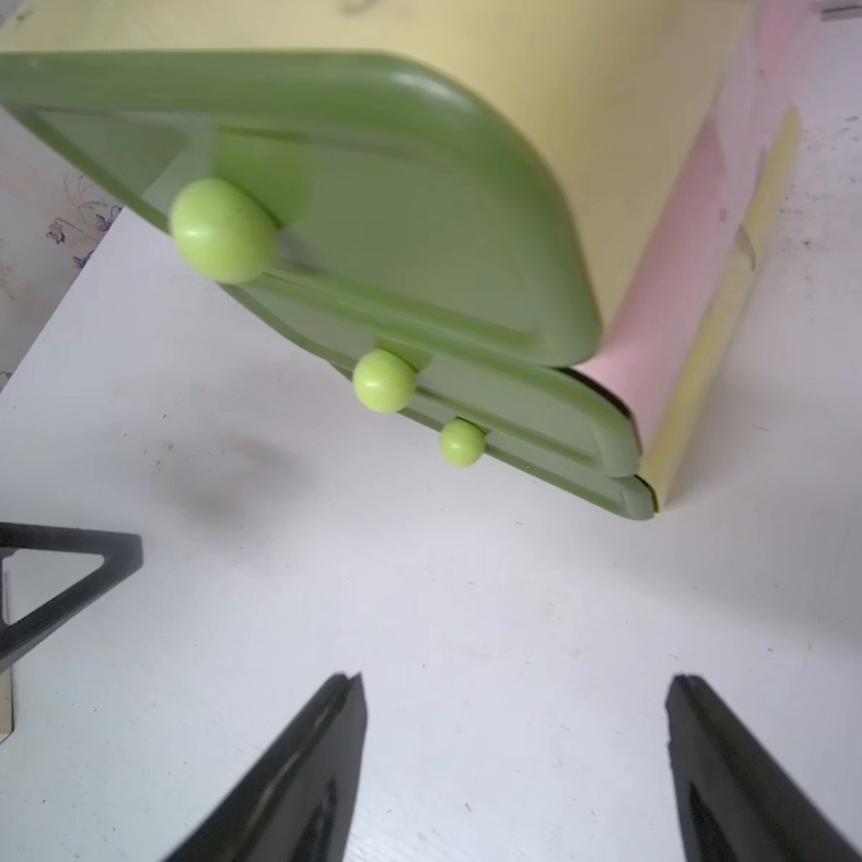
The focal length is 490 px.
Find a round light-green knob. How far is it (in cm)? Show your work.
Position in the image: (220, 223)
Edge pixels: (189, 264), (253, 200)
Size in pixels = sqrt((253 - 189)^2 + (264 - 200)^2) = 91 px
True size ≈ 2.2 cm
Distance = focal length * true size / size in pixels = 490 * 2.2 / 91 = 11.8 cm
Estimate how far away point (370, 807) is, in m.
0.240
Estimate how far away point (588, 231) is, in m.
0.085
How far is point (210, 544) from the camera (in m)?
0.337
